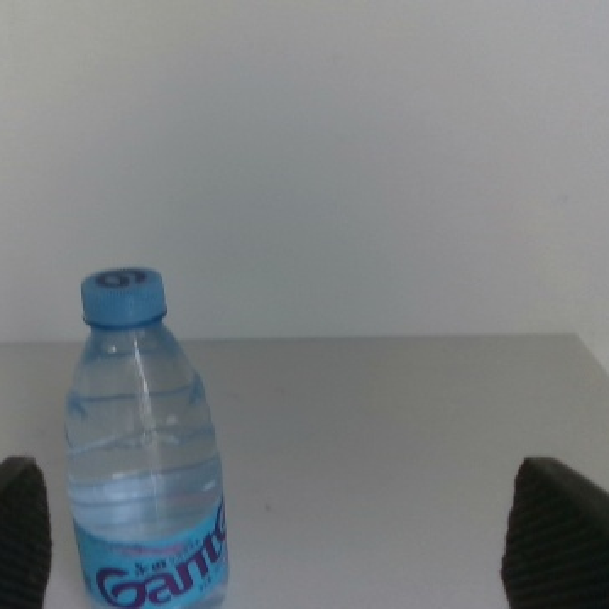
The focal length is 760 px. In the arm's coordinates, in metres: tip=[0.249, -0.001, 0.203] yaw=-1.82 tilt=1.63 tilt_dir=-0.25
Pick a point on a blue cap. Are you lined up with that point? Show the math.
Blue cap: pixel (124, 293)
Where the gripper would land if lowered straight down: below the image
Gap right in the image ≈ -0.053 m
Gap up in the image ≈ 0.185 m
Image right, in the arm's axes = (cos(yaw), sin(yaw)) = (cos(-1.82), sin(-1.82)) = (-0.247, -0.969)
Image up, in the arm's axes = (-sin(yaw), cos(yaw)) = (0.969, -0.247)
Move = gap right * image right + gap up * image up = -0.053 * (-0.247, -0.969) + 0.185 * (0.969, -0.247) = (0.192, 0.006) m
Target = tip + move = (0.249, -0.001) + (0.192, 0.006) = (0.441, 0.005) m
Length of the move = sqrt(0.192^2 + 0.006^2) = 0.192 m
Lined up (within 0.02 m)? 0.192 >= 0.02, so no
